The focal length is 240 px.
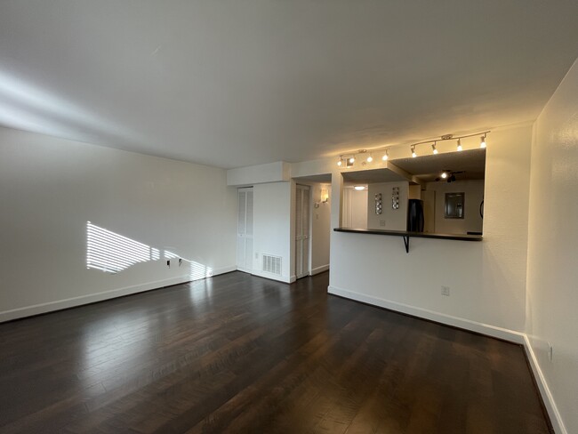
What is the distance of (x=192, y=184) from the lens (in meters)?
5.07

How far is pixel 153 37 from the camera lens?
54.2 inches

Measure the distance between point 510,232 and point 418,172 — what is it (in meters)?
1.93

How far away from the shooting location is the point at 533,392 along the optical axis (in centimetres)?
198

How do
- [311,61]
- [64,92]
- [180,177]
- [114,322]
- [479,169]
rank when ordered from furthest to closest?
[180,177] > [479,169] > [114,322] > [64,92] > [311,61]

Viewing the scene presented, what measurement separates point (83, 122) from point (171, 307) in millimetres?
2660

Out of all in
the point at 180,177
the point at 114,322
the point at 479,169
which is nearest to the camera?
the point at 114,322

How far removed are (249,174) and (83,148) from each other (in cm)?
276

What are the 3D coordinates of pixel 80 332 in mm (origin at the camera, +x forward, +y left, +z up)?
(2898, 2470, -1364)

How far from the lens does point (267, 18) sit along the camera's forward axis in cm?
123

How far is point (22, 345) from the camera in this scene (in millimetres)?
2594

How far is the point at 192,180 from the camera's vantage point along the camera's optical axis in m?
5.06

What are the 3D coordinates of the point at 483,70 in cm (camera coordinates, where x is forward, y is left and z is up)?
(166, -132, 99)

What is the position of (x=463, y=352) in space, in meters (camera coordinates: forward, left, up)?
(2.54, -1.81, -1.41)

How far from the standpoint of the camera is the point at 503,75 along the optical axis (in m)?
1.71

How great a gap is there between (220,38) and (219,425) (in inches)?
95.2

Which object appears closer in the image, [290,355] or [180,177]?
[290,355]

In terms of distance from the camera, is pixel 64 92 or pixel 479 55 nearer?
pixel 479 55

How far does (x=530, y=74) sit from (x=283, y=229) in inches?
157

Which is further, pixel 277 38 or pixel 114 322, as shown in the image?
pixel 114 322

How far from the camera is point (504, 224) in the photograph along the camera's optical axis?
2771 millimetres

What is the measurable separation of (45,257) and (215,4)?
406 centimetres

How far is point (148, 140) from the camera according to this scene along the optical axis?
11.3 feet
